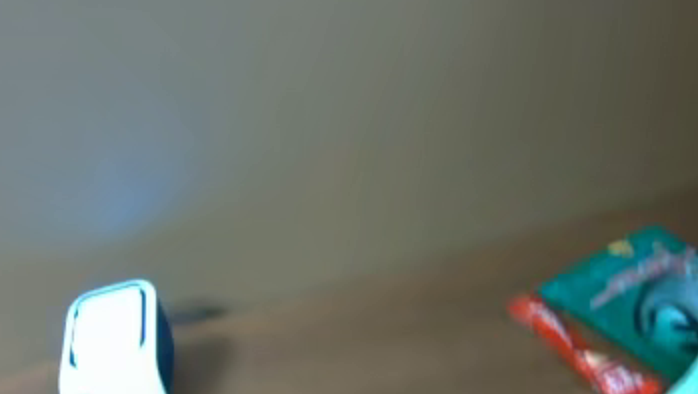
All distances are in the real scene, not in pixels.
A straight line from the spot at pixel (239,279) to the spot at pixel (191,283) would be 0.052 m long.
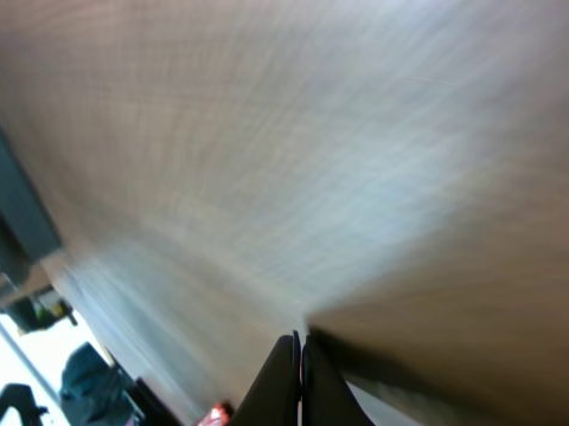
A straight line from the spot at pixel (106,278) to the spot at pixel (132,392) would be 0.229 m long.
